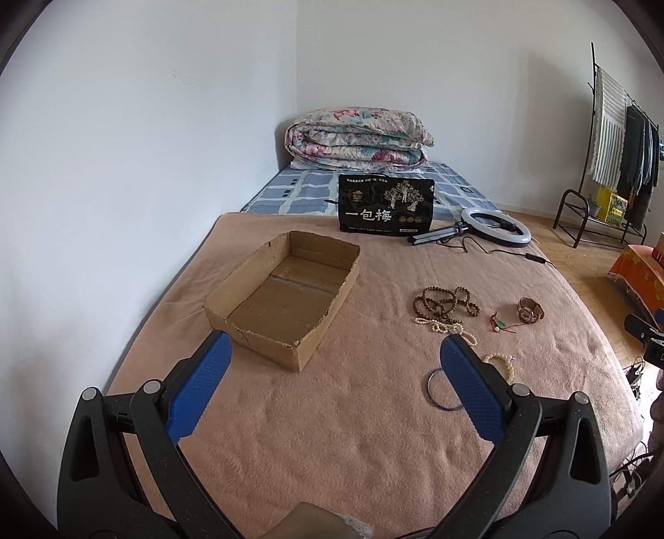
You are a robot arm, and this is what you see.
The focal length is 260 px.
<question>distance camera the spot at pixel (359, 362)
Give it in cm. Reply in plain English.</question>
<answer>Around 33.9 cm.</answer>
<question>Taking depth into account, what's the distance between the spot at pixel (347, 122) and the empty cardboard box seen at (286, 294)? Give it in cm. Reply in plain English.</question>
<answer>Best guess: 96.8 cm.</answer>
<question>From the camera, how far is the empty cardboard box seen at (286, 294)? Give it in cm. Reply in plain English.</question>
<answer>I'd estimate 44.9 cm.</answer>
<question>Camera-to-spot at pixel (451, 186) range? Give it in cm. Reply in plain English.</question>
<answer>Approximately 111.7 cm.</answer>
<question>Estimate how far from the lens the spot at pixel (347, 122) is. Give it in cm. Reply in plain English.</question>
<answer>Roughly 108.2 cm.</answer>
